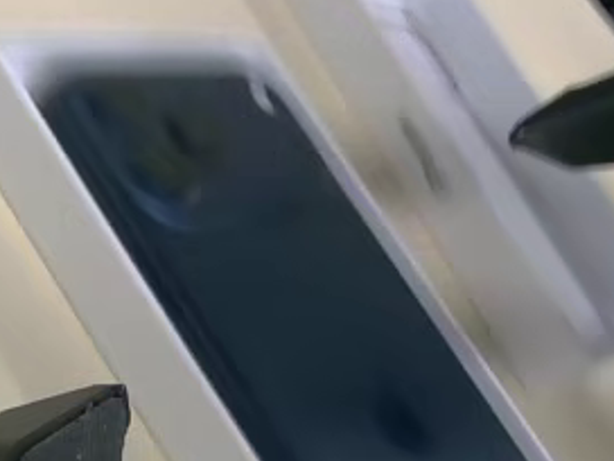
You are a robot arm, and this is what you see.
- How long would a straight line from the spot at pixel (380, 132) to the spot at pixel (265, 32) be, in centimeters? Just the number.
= 4.9
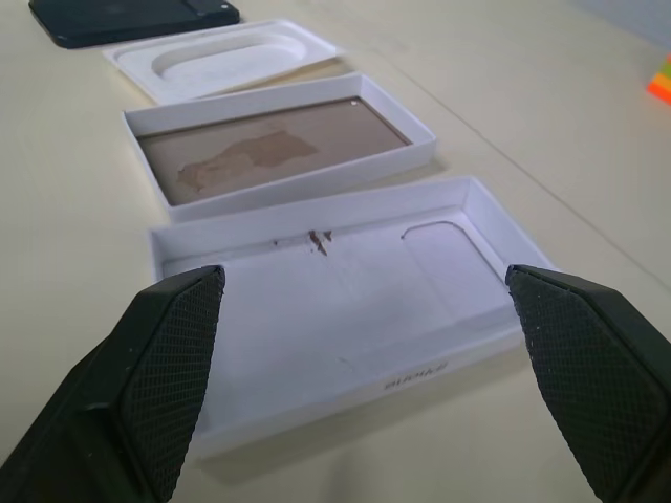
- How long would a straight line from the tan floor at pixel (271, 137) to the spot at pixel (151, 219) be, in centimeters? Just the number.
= 10.2
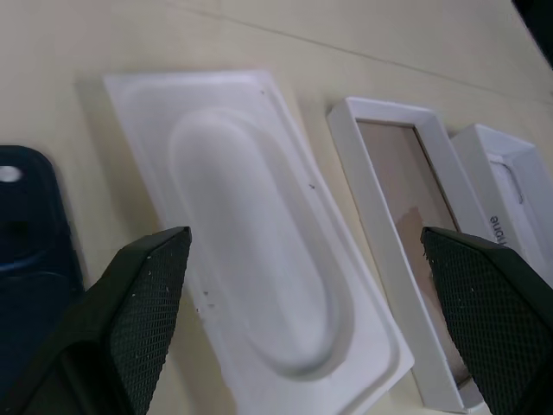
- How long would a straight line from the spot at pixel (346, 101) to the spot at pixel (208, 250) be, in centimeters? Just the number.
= 13.2
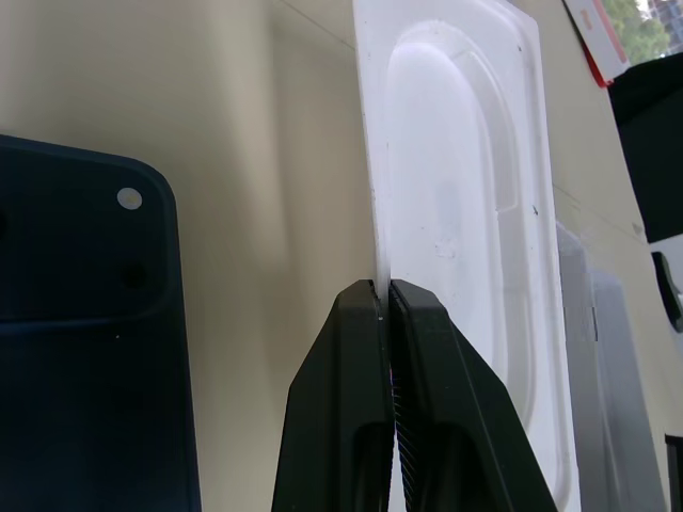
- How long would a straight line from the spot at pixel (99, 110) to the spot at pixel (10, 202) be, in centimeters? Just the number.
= 3.8
